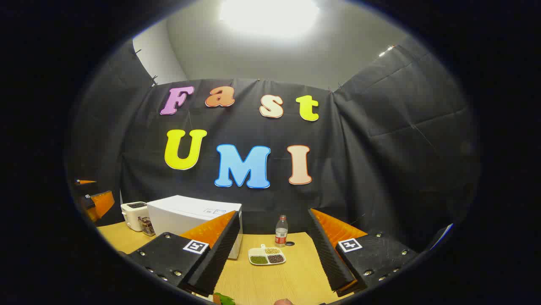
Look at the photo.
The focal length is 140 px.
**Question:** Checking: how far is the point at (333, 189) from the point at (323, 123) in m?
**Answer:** 0.572

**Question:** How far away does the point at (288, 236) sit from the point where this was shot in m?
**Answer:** 0.702

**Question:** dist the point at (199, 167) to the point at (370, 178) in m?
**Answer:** 1.068

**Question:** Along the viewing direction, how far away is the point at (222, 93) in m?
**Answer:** 0.915

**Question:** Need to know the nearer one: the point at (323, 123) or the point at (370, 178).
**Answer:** point at (370, 178)

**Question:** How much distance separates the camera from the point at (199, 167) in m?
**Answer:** 0.767

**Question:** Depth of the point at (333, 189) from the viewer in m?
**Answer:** 0.837

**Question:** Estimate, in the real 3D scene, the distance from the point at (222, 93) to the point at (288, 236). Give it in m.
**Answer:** 1.245

